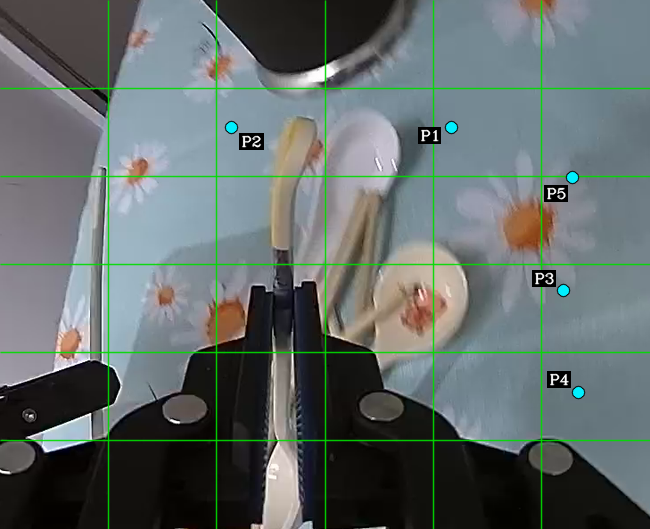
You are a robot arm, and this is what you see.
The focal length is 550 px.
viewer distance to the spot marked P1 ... 25.8 centimeters
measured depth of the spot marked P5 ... 21.6 centimeters
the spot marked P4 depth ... 18.5 centimeters
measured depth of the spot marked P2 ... 34.4 centimeters
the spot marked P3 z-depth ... 20.2 centimeters
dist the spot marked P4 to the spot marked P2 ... 26.2 centimeters
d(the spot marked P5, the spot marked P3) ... 5.0 centimeters
